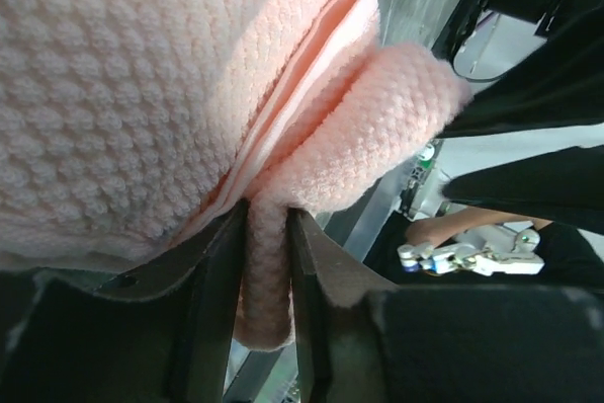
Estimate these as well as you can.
What direction, left or right, puts the gripper in line with the cloth located at (137, 53)? Answer: Left
Camera distance of the cloth located at (137, 53)? Answer: 7.6 centimeters
